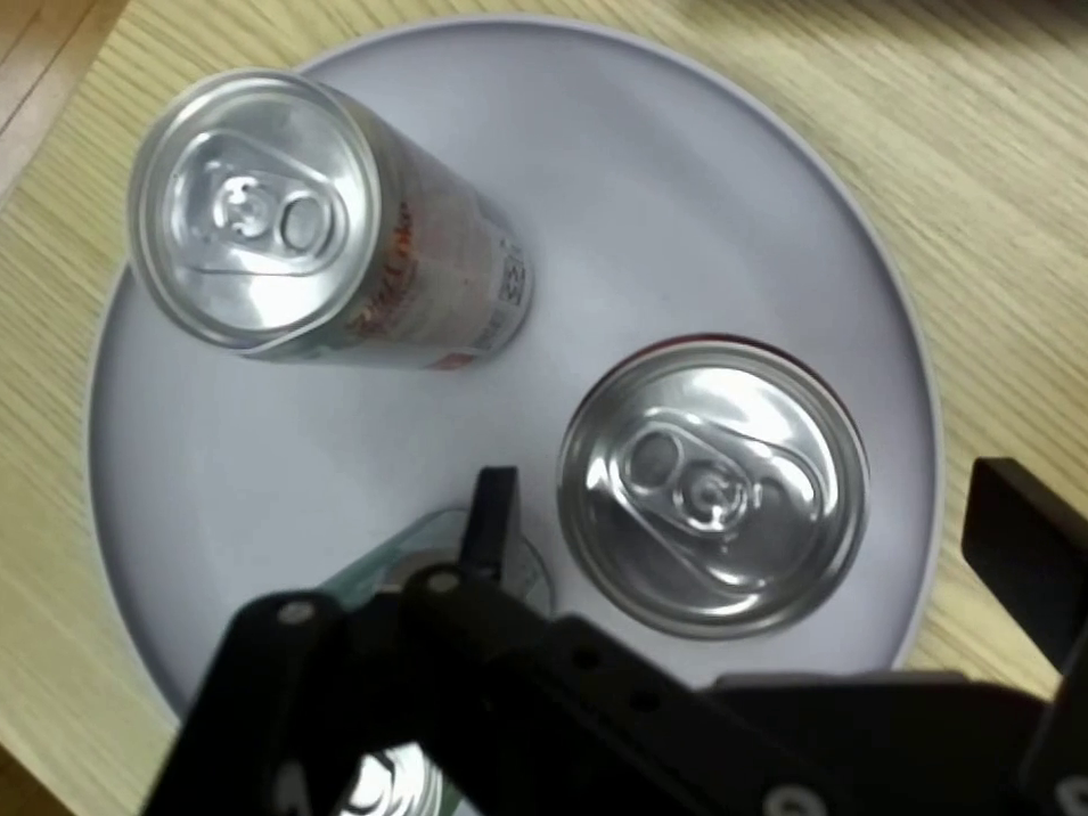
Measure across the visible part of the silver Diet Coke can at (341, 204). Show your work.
Real size ≈ 4.9 cm
Edges: (281, 361), (376, 116)
Size in pixels = √((376 - 281)² + (361 - 116)²) = 263 px
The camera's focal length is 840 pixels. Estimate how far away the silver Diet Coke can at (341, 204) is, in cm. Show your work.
Distance from the camera = focal length × real size / size in pixels = 840 × 4.9 / 263 = 15.7 cm
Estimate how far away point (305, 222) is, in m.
0.153
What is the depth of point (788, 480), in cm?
15.9
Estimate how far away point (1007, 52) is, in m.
0.230
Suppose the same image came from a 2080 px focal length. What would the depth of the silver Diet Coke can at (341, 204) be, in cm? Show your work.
Distance from the camera = focal length × real size / size in pixels = 2080 × 4.9 / 263 = 38.8 cm
